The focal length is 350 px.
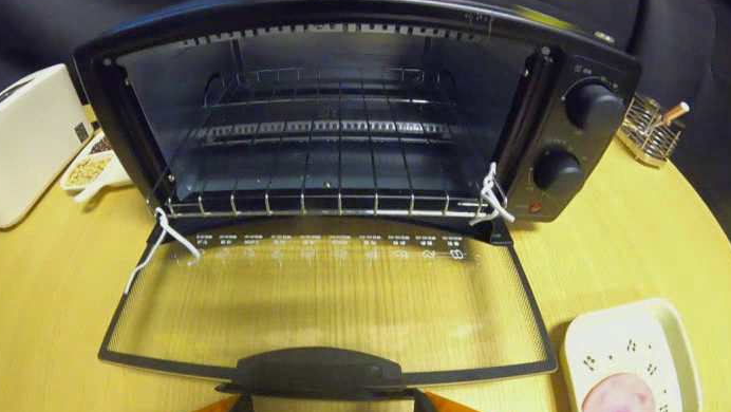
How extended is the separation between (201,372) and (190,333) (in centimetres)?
3.5

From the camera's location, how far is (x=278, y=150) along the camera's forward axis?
1.014 feet

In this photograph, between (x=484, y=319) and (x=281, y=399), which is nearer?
(x=281, y=399)

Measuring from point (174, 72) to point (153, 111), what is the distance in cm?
5.0

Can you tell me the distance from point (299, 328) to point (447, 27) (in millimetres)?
219

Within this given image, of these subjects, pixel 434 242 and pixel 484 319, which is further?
pixel 434 242

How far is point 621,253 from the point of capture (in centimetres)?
27.1

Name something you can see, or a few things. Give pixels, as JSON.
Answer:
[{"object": "pink food", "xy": [619, 409]}]

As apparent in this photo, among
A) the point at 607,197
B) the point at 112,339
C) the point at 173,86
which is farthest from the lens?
the point at 607,197

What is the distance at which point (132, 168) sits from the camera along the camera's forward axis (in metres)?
0.214

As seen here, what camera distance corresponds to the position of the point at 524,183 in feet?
0.769

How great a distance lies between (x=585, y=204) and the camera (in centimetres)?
32.1

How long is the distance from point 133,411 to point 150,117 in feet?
0.758

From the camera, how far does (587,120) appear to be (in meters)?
0.180

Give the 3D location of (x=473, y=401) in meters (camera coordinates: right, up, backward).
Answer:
(0.071, -0.133, -0.173)

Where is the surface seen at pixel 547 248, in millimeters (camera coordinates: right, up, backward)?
(160, -36, -272)

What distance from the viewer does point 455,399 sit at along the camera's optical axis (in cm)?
17.4

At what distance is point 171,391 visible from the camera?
16.2cm
